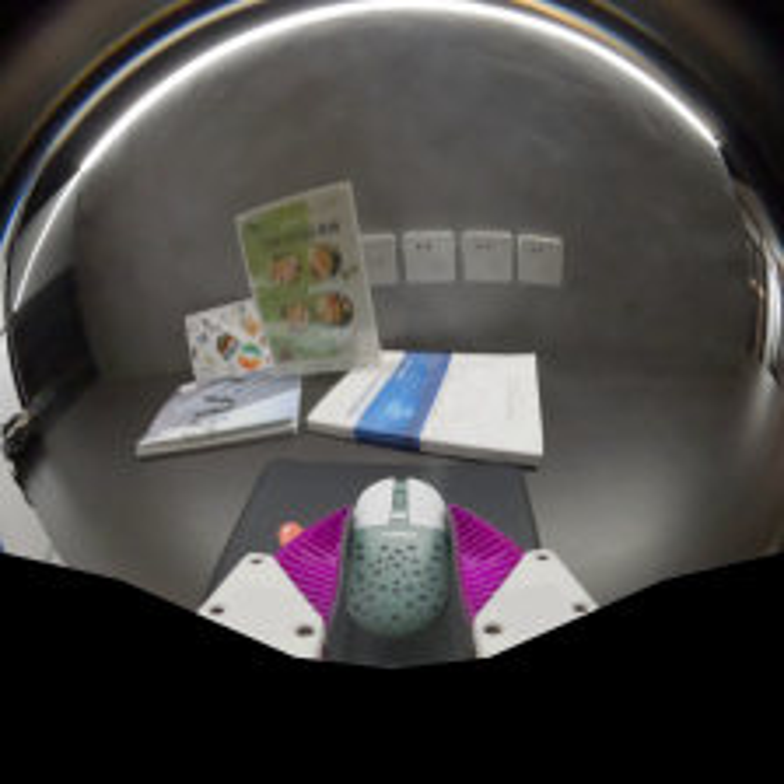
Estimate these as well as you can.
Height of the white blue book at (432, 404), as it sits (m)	0.036
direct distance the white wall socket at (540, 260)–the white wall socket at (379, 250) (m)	0.291
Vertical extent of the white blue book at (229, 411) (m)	0.025
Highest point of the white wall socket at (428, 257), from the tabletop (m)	0.234
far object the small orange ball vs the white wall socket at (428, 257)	white wall socket
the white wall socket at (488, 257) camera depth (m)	0.482
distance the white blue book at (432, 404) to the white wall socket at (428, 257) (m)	0.267
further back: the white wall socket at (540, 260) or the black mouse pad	white wall socket
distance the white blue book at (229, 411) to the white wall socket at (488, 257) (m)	0.511
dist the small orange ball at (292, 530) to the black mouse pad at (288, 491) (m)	0.056
